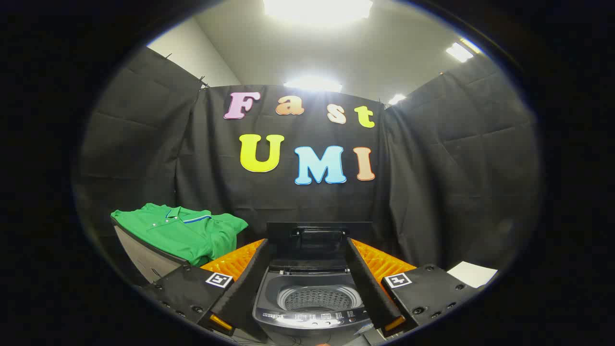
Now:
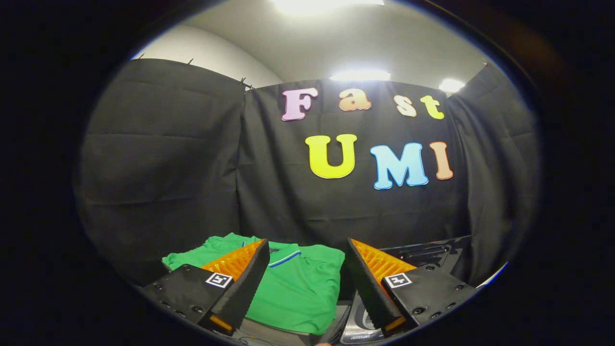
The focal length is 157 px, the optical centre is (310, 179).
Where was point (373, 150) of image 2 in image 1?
[297, 150]
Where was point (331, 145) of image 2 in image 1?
[260, 143]
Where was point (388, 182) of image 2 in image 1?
[308, 179]
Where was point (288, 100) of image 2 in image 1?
[233, 101]
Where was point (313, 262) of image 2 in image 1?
[214, 220]
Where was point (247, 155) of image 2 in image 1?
[188, 146]
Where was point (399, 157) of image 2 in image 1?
[319, 158]
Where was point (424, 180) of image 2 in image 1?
[342, 179]
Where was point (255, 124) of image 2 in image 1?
[201, 119]
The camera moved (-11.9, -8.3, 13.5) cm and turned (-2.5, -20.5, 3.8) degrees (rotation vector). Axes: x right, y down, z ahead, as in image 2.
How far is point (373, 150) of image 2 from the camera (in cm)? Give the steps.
Same point in image 1: (297, 150)
Lens distortion: too large to triangulate
Estimated depth ≈ 91.0 cm
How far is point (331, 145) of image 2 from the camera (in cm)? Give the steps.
Same point in image 1: (260, 143)
Lens distortion: too large to triangulate
Estimated depth ≈ 97.6 cm
